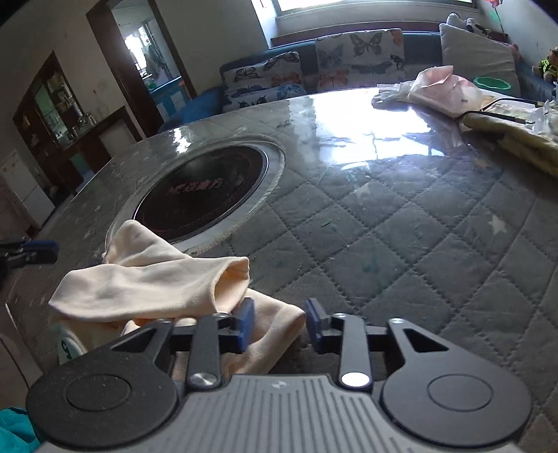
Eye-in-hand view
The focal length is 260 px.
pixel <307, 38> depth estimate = 165.7 cm
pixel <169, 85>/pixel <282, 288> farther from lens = pixel <169, 85>
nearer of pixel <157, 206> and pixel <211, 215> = pixel <211, 215>
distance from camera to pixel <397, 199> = 23.1 cm
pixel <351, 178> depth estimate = 27.4 cm
